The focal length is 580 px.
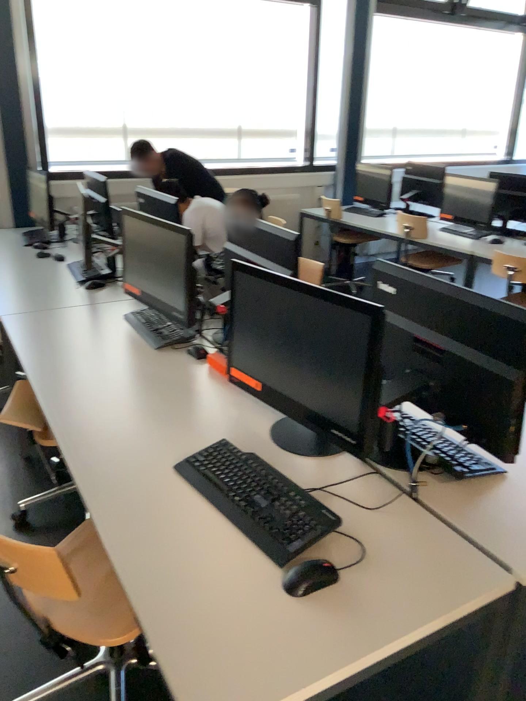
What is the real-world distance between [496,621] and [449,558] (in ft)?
0.56

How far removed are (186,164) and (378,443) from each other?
3.52 m

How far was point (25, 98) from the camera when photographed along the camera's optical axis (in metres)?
4.40

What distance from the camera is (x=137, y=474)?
4.92 ft

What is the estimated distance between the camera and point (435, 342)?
153cm

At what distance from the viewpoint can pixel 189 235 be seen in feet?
7.43

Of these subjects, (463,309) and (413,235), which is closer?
(463,309)

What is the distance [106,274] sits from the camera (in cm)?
319

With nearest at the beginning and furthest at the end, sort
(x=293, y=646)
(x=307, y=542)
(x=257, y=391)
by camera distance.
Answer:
(x=293, y=646) → (x=307, y=542) → (x=257, y=391)

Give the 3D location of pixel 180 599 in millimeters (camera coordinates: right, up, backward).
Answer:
(-154, -487, -1104)

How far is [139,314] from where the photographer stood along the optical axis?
2643mm

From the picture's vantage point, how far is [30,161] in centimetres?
447

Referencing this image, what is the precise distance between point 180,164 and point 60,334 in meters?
2.49

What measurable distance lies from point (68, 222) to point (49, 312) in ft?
5.16

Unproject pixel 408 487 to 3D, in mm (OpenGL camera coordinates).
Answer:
(370, -366, -1473)

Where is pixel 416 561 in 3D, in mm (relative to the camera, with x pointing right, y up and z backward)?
(324, -458, -1221)

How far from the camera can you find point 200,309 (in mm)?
2357

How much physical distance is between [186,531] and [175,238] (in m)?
1.36

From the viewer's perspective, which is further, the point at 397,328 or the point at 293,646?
the point at 397,328

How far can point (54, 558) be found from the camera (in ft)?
4.13

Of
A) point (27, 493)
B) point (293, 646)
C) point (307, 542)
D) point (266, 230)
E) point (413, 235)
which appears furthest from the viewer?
point (413, 235)

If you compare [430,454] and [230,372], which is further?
[230,372]

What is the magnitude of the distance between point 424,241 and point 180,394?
3172 millimetres
